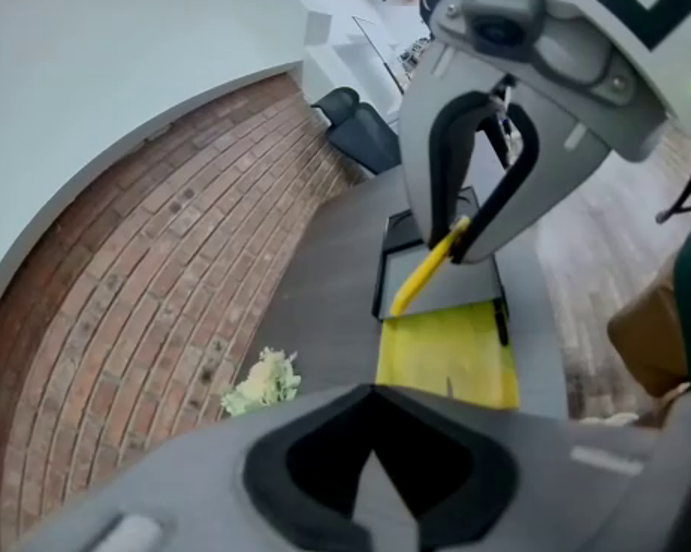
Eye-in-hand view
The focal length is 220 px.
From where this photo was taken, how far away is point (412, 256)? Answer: ~42cm.
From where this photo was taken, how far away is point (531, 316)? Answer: ~27cm.
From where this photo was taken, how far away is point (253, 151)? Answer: ~88cm.
